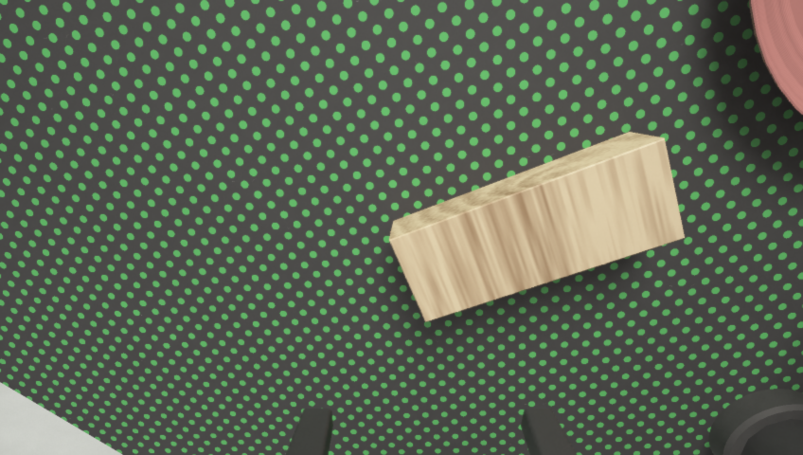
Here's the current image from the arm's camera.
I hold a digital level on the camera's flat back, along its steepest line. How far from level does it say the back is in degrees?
about 19 degrees
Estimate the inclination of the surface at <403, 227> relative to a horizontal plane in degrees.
about 90 degrees
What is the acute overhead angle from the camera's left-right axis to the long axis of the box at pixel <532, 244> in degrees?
about 22 degrees
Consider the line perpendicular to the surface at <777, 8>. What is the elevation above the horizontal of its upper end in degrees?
about 65 degrees
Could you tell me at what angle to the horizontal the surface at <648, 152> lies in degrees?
about 1 degree
